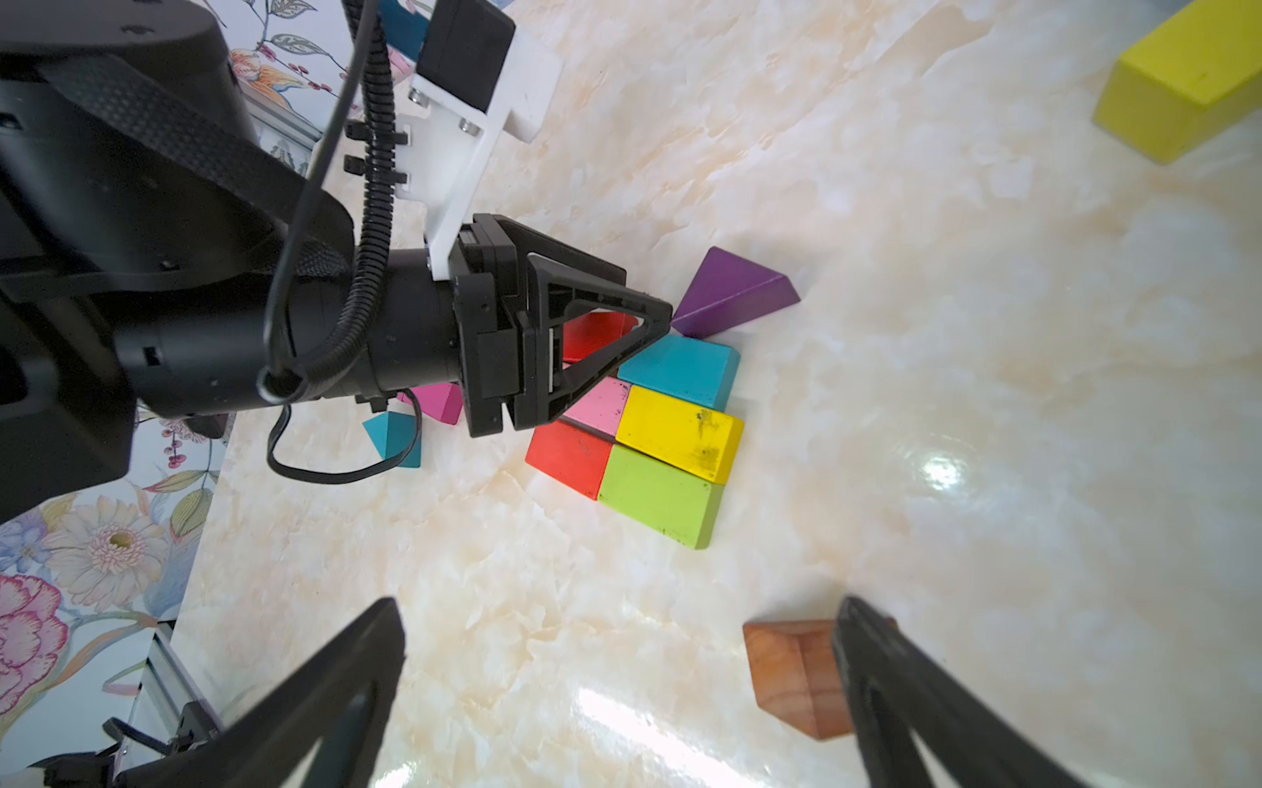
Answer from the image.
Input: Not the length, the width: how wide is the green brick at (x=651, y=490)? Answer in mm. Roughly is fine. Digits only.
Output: 30
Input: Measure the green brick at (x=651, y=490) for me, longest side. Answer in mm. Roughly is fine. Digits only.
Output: 61
